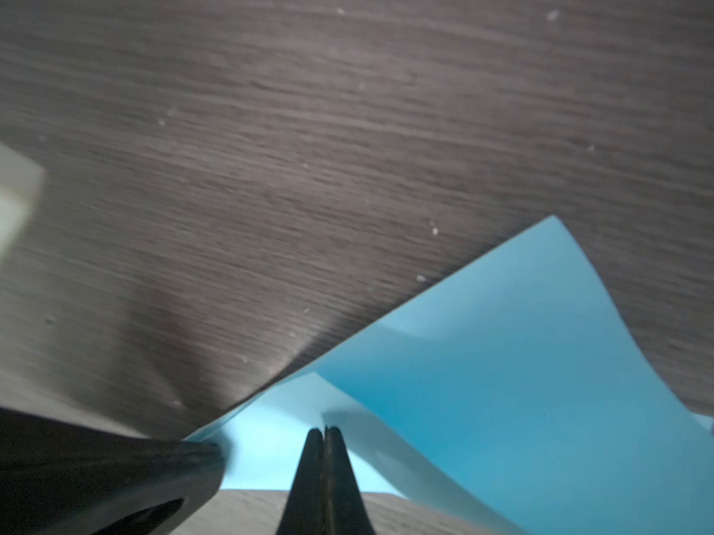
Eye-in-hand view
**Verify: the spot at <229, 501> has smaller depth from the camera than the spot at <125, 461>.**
no

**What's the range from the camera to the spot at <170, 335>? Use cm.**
11.2 centimeters

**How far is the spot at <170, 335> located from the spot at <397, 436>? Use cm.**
9.3 centimeters

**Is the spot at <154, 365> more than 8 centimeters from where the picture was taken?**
yes

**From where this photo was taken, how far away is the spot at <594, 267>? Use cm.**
9.1 centimeters

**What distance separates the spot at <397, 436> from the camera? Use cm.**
10.4 centimeters

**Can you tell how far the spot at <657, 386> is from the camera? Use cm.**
9.3 centimeters

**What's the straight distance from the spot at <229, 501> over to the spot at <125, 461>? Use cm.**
5.5 centimeters

